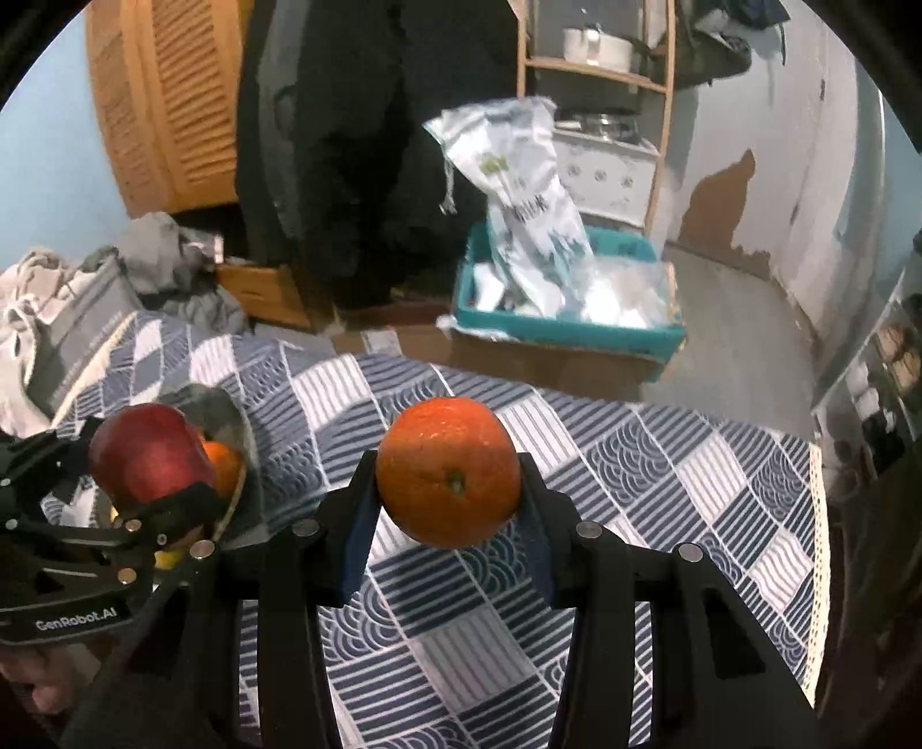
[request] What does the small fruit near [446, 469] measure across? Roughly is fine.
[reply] 4 cm
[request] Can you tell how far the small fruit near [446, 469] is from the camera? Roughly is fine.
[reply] 9 cm
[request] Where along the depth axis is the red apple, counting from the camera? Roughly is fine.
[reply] 11 cm
